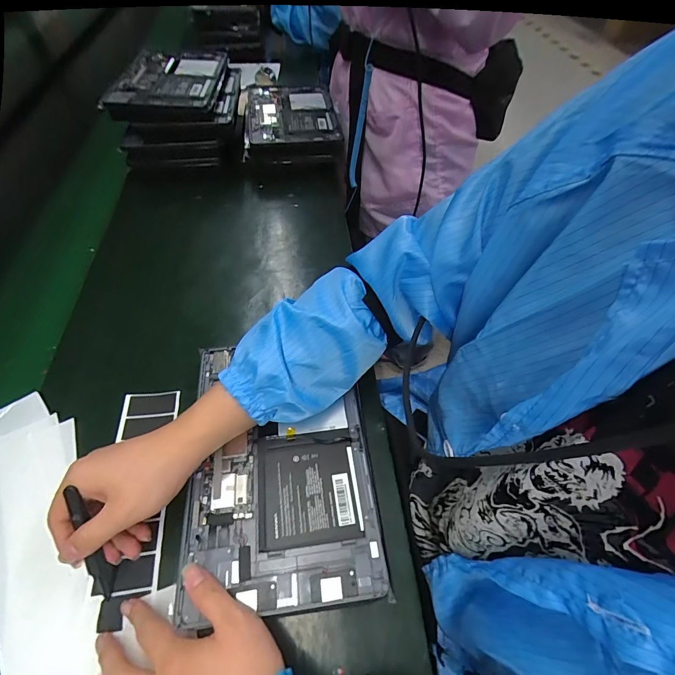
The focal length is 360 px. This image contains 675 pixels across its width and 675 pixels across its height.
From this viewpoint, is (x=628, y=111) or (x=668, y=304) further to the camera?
(x=628, y=111)

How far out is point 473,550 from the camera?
294 millimetres

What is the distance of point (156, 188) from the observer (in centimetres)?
64.8

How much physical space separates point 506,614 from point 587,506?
0.379ft

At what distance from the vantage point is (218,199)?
65.0cm

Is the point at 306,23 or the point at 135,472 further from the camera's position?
the point at 306,23

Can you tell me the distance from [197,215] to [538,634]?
0.681 meters

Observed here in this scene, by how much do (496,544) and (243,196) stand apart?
2.121 ft

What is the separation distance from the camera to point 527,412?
0.215 metres

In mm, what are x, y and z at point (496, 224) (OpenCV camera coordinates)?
(108, -77, 242)

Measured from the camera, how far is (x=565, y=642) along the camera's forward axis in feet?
0.714

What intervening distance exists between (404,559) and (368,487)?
0.068 metres

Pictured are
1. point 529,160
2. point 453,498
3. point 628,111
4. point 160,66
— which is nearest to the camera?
point 628,111

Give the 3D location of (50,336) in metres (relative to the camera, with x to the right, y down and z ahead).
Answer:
(-0.415, -0.001, 0.515)

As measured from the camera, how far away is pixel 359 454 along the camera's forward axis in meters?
0.348

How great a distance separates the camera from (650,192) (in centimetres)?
16.8

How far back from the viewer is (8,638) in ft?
0.938

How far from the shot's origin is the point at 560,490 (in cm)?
21.3

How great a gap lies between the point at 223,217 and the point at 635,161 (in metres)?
0.585

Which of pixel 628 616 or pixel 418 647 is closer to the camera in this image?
pixel 628 616

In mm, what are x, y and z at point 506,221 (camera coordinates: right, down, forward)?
(112, -77, 235)

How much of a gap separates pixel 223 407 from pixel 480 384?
21.0 centimetres

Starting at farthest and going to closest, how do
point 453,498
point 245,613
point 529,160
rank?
point 453,498
point 245,613
point 529,160
